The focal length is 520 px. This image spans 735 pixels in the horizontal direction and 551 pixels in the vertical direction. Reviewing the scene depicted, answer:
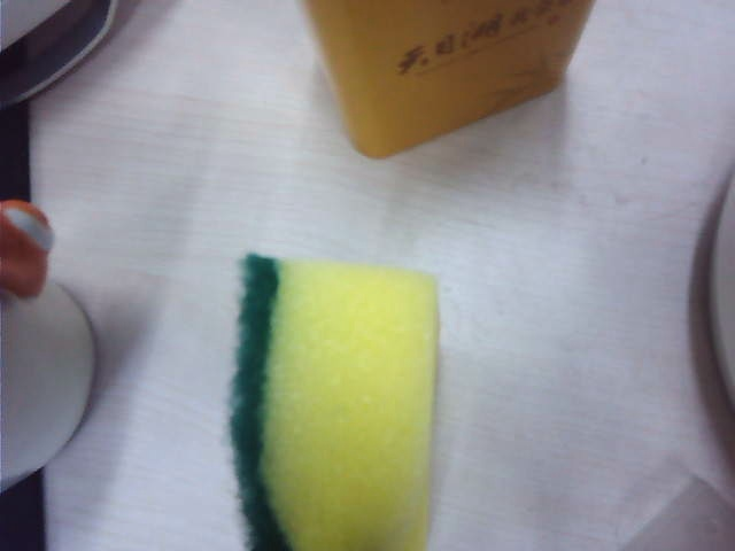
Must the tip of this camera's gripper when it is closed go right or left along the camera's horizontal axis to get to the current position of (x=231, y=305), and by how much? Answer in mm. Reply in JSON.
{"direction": "left", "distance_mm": 44}

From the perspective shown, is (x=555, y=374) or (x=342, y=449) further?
(x=555, y=374)

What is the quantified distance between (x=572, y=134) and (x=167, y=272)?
0.160 meters

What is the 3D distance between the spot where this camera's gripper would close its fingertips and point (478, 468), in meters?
0.091

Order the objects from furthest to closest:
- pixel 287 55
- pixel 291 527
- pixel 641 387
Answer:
pixel 287 55
pixel 641 387
pixel 291 527

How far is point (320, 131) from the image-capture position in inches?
8.06

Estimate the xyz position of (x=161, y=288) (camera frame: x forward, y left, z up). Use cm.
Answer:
(19.7, 8.0, -0.6)

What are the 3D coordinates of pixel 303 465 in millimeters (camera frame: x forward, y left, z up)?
(78, 10, -29)

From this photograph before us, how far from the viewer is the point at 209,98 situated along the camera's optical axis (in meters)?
0.213

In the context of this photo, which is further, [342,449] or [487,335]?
[487,335]

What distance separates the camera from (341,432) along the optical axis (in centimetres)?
7.9

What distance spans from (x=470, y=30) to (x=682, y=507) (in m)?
0.157

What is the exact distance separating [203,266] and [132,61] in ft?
0.319

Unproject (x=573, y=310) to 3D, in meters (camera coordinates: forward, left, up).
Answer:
(0.179, -0.068, -0.013)

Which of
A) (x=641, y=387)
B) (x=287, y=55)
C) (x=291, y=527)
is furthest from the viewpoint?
(x=287, y=55)

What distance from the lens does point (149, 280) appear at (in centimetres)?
19.8

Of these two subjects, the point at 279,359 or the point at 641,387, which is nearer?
the point at 279,359

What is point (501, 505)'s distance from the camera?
0.551ft

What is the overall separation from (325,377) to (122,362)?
5.55 inches

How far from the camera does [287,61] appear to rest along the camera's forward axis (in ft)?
0.699

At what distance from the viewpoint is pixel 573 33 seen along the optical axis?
16.9 centimetres

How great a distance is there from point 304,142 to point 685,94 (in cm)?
14.2

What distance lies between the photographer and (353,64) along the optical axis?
14.5 centimetres

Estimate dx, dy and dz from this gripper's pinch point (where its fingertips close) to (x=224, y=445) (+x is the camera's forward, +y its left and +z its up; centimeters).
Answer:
(8.6, 4.3, -2.3)

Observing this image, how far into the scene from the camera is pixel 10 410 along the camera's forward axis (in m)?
0.137

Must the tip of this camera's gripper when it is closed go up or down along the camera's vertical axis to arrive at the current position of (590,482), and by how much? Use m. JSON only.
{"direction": "down", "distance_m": 0.029}
